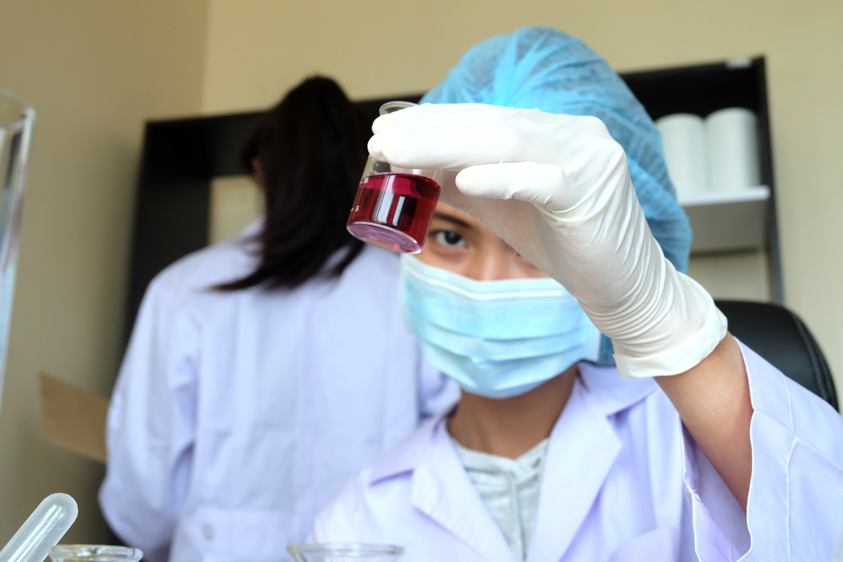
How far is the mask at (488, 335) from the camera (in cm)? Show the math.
Edge pixels: (402, 311), (599, 344)
Real size ≈ 14.9 cm
Apparent size = sqrt((599 - 402)^2 + (344 - 311)^2) = 200 px
Focal length ≈ 1100 px
Depth = focal length * real size / apparent size = 1100 * 14.9 / 200 = 82.0 cm
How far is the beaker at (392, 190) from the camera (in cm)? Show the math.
Edge pixels: (415, 104), (374, 245)
Real size ≈ 6.4 cm
Apparent size = sqrt((415 - 374)^2 + (245 - 104)^2) = 147 px
Depth = focal length * real size / apparent size = 1100 * 6.4 / 147 = 47.9 cm
